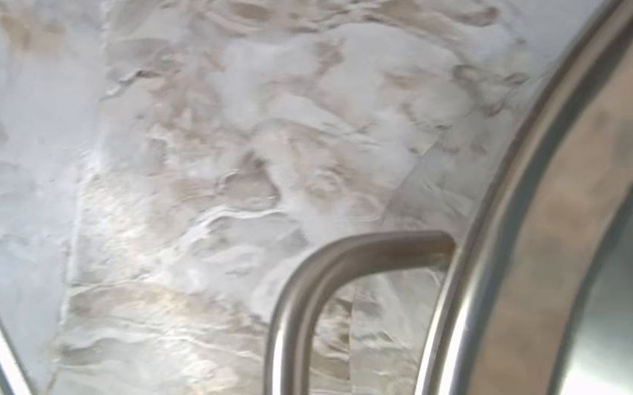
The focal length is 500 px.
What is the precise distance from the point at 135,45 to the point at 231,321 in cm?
17.1

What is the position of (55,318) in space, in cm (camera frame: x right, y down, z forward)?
(-16.3, 7.0, 30.2)

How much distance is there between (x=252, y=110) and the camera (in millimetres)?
300

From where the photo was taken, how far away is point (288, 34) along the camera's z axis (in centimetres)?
30.2

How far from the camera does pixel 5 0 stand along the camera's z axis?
1.063 feet

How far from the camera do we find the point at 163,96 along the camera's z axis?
0.307 meters

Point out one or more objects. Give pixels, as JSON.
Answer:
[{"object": "steel pot", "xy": [590, 149]}]

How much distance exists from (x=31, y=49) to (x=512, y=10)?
296mm

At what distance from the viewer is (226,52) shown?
12.00 inches

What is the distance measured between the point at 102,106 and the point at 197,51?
69 millimetres

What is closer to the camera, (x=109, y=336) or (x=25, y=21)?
(x=109, y=336)

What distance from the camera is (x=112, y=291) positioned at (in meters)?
0.300

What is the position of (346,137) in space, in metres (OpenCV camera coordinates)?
(0.016, -0.032, 0.293)

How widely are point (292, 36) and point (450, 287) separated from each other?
24.9 cm

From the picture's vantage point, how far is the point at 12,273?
12.12 inches

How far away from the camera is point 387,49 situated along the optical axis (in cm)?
29.5
